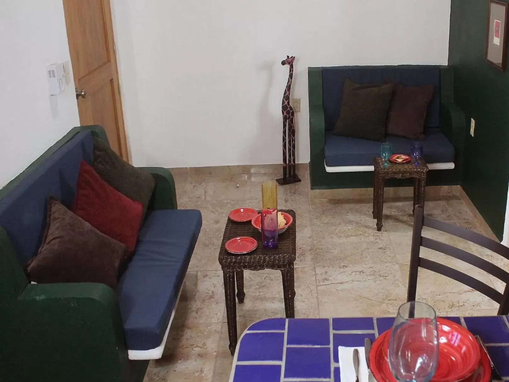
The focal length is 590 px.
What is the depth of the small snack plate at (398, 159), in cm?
403.1
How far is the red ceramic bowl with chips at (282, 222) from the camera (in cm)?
278.3
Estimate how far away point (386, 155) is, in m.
4.000
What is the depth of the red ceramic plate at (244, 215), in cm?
287.9
